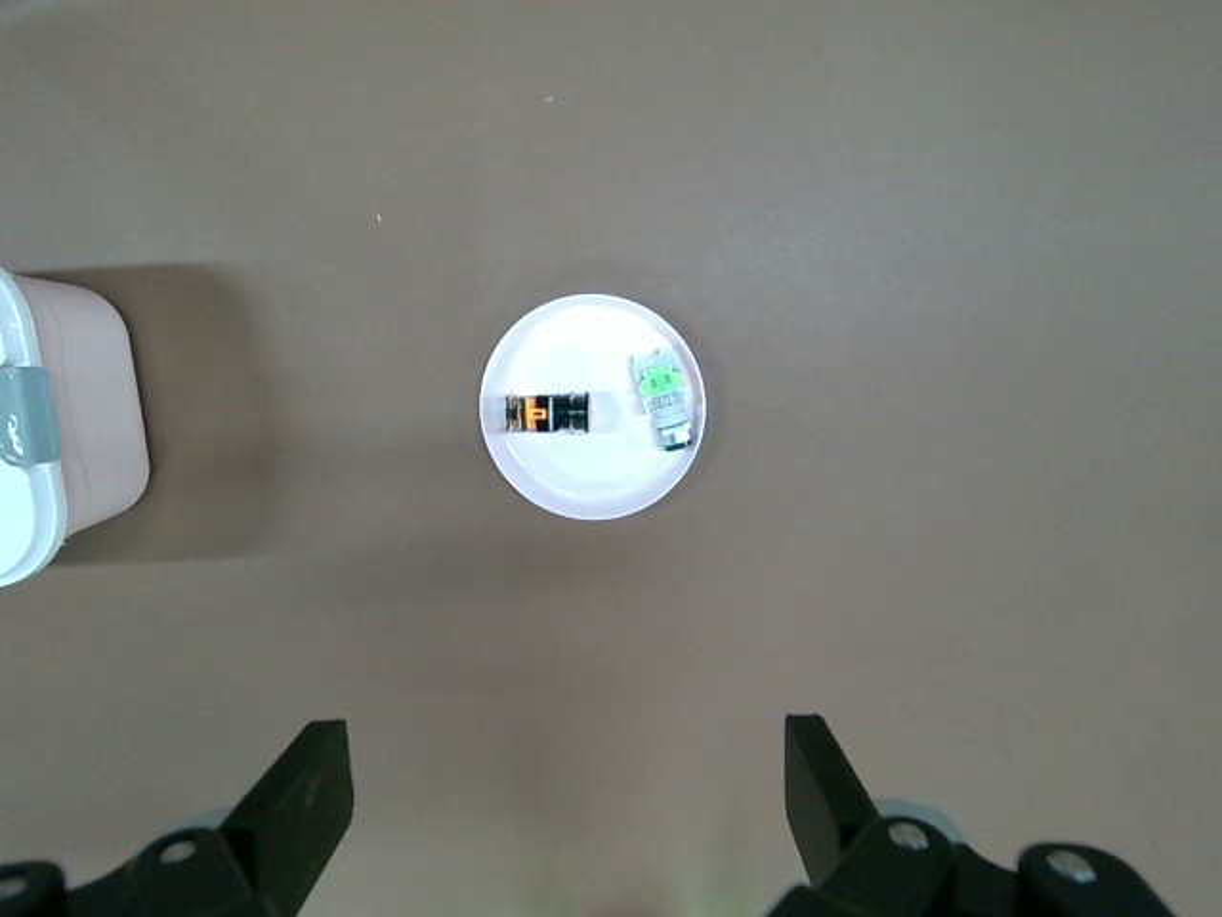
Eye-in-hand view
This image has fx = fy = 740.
Query: Is the width of the plate above 10 centimeters?
Result: Yes
Query: Estimate the camera's range to the plate. No need to be exact.
Result: About 61 centimeters
